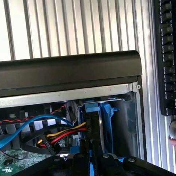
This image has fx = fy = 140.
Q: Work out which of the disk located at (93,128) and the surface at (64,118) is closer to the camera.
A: disk located at (93,128)
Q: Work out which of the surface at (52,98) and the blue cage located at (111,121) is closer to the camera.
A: surface at (52,98)
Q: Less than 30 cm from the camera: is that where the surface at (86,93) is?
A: yes
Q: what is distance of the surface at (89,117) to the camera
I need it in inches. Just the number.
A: 6.9
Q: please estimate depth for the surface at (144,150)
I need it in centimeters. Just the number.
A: 17.3
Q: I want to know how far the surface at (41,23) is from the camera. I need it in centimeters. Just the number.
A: 30.7
